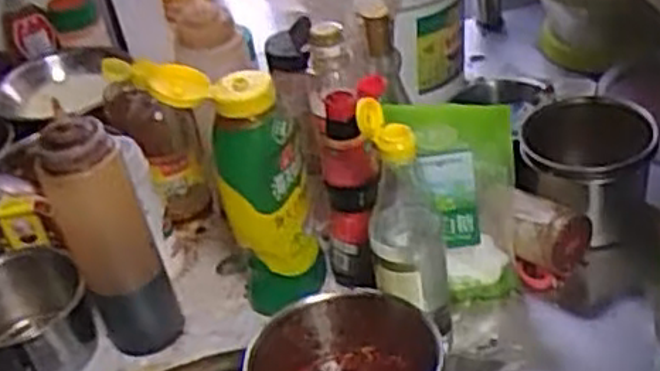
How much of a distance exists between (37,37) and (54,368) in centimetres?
50.6

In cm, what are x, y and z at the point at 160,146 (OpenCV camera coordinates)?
(-18.0, -4.1, 99.8)

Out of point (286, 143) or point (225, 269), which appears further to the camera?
point (225, 269)

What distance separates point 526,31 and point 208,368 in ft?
2.373

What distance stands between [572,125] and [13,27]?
71.3 cm

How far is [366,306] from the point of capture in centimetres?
78.4

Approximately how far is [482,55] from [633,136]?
403 mm

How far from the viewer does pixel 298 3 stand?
1.103m

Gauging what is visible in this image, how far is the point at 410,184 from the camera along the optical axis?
2.596ft

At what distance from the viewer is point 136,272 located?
2.656 ft

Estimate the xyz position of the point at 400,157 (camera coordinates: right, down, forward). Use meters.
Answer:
(0.055, -0.021, 0.713)

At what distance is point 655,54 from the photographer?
1195 millimetres

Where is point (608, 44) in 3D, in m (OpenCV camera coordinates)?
(0.373, -0.189, 1.218)

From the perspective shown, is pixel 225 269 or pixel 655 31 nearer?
pixel 225 269

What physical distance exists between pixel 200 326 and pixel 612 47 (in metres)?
0.688

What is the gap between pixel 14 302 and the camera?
2.981 feet

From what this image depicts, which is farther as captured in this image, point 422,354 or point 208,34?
point 208,34

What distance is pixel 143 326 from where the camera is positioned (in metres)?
0.866

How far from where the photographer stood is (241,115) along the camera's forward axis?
0.777 meters

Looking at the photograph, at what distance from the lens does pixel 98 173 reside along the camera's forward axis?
76.1 cm

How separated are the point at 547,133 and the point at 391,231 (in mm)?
305

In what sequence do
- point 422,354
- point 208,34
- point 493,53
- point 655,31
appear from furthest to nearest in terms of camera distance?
point 493,53 → point 655,31 → point 208,34 → point 422,354

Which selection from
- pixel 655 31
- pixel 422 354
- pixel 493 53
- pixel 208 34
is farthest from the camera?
pixel 493 53
